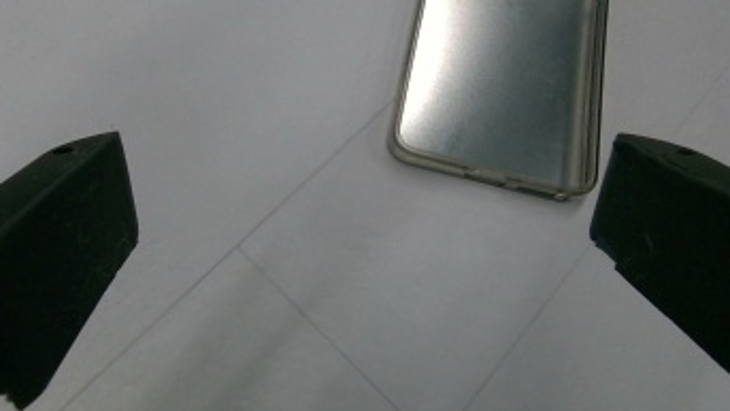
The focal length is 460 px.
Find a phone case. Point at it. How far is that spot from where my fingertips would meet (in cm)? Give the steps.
Where the fingertips would meet: pixel (354, 167), depth: about 10.8 cm
Phone case: pixel (509, 69), depth: about 19.3 cm
Ahead = object depth - fingertip depth = 19.3 - 10.8 = 8.5 cm
Right of the fingertips: about 6.9 cm
Down from the fingertips: about -4.5 cm
Total distance = sqrt(ahead^2 + right^2 + down^2) = sqrt(8.5^2 + 6.9^2 + (-4.5)^2) = 11.8 cm
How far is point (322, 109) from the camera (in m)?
0.18
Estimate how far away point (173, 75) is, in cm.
18.2
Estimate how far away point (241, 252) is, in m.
0.16
